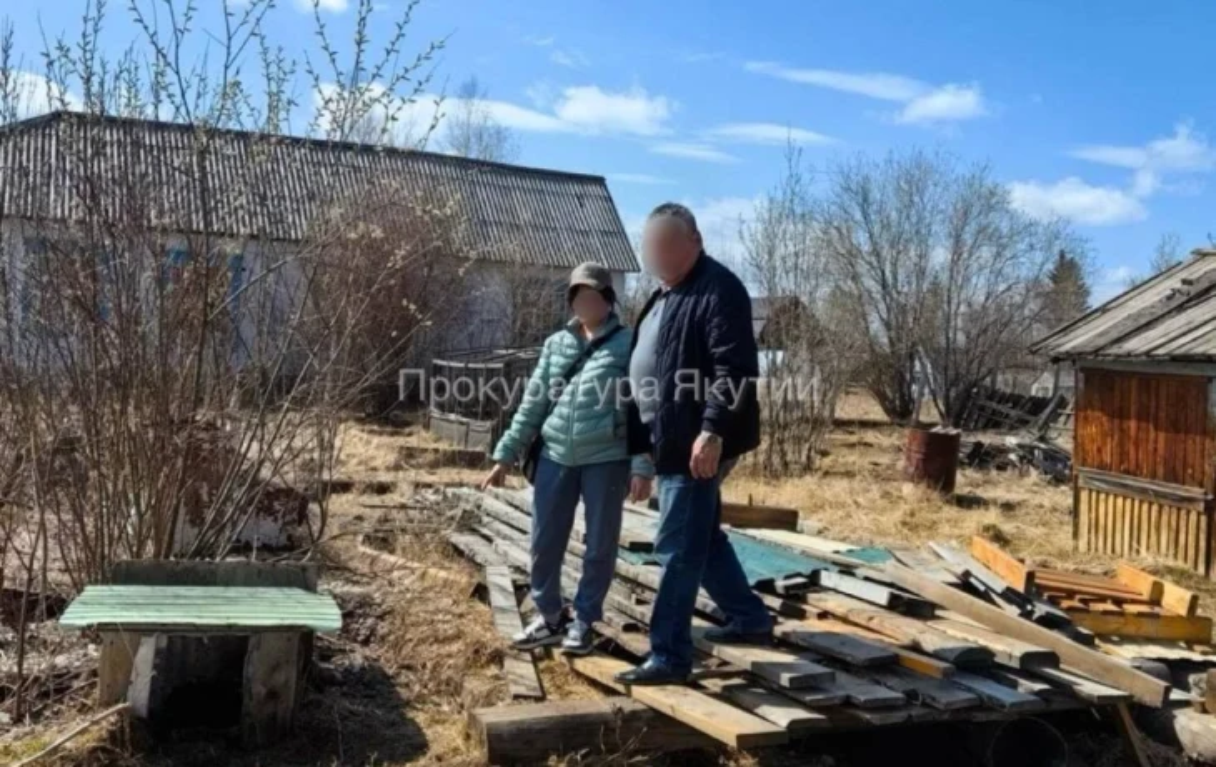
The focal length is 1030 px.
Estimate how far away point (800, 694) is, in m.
3.797
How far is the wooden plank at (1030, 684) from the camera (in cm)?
416.4
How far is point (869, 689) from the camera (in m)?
3.820
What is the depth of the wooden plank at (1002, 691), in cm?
397.7
